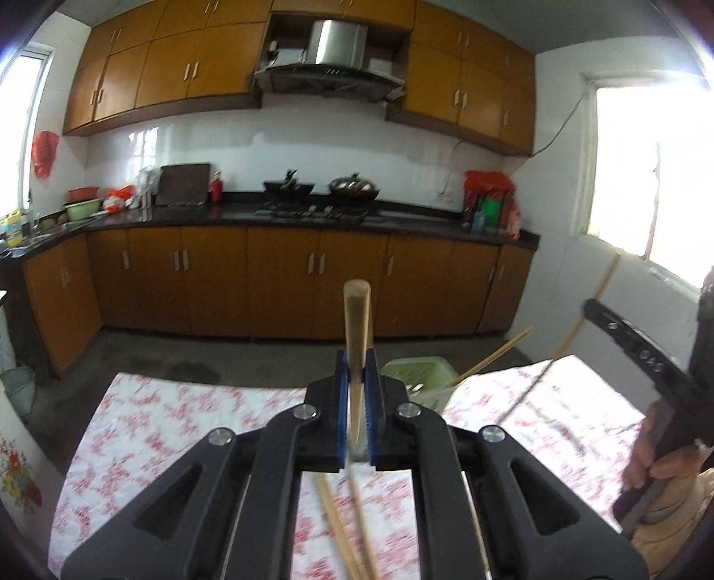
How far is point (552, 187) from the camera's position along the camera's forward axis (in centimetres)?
149.0

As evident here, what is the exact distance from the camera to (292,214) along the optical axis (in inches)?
56.48

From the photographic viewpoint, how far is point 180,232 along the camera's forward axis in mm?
1220

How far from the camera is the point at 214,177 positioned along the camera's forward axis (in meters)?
1.607

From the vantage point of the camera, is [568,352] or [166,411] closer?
[166,411]

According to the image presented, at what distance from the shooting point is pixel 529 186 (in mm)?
1728

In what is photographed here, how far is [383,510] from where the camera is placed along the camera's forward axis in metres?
0.273

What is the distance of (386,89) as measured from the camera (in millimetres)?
1317

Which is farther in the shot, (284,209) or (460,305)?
(460,305)

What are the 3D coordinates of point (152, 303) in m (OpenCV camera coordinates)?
(-1.224, 0.072, 1.327)

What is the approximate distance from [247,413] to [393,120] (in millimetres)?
1945

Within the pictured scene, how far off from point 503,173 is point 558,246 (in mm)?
892

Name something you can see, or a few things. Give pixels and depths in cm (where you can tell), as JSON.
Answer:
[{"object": "pale green slotted utensil holder", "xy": [419, 372], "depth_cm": 37.3}, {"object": "red-and-white floral cloth", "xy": [147, 423], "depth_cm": 31.4}, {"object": "wooden chopstick", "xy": [357, 321]}]

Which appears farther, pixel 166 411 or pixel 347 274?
pixel 347 274

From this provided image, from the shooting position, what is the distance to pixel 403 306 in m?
1.675

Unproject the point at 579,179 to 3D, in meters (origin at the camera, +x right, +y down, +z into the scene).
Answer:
(1.477, -0.741, 1.245)

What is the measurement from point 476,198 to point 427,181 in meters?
0.416

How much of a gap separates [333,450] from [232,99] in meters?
1.840
